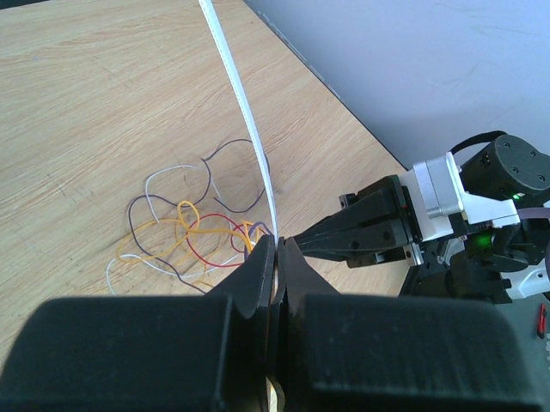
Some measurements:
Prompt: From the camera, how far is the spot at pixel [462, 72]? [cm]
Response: 64.5 centimetres

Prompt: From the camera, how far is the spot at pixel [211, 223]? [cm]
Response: 46.2 centimetres

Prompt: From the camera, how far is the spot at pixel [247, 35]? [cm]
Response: 66.8 centimetres

